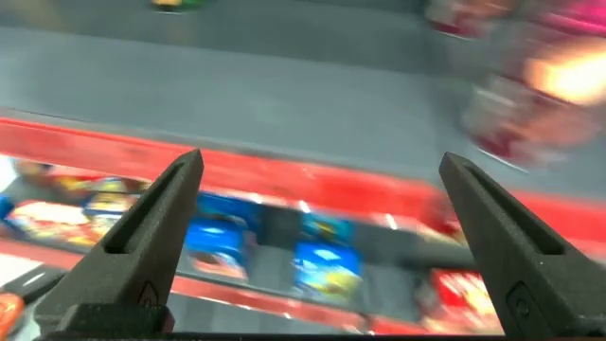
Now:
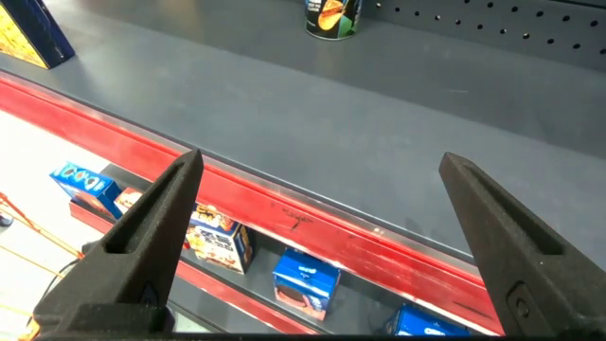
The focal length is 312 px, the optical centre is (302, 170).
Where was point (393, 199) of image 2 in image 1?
[225, 127]
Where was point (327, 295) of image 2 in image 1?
[235, 248]
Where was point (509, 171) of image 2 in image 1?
[328, 91]
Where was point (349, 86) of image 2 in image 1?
[194, 48]
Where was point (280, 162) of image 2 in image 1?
[124, 116]
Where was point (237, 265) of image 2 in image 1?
hidden
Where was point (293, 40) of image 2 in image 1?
[142, 17]
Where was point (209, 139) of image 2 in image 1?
[54, 109]
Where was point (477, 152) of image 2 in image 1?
[303, 82]
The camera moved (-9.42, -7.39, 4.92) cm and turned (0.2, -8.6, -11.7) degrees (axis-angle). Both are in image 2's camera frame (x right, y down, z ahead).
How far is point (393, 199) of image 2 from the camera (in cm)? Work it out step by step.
In image 1: (225, 127)
Lens distortion: small
Corrected for the turn = (225, 127) rotated by (-0.2, 8.6, 11.7) degrees = (283, 119)
Shift in x = 283 - 393 = -110 px
Pixels from centre = 283 - 302 = -19 px
Depth = (focal length * move right - pixels from centre * move ahead) / shift = (312 * (-9.42) - (-19) * 4.92) / (-110) = (-2939.04 - (-93.48)) / (-110) = -2845.56 / (-110) = 25.9 cm
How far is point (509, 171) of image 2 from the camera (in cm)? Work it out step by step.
In image 1: (328, 91)
Lens distortion: small
Corrected for the turn = (328, 91) rotated by (-0.2, 8.6, 11.7) degrees = (392, 102)
Shift in x = 392 - 509 = -117 px
Pixels from centre = 392 - 302 = 90 px
Depth = (focal length * move right - pixels from centre * move ahead) / shift = (312 * (-9.42) - 90 * 4.92) / (-117) = (-2939.04 - 442.8) / (-117) = -3381.84 / (-117) = 28.9 cm
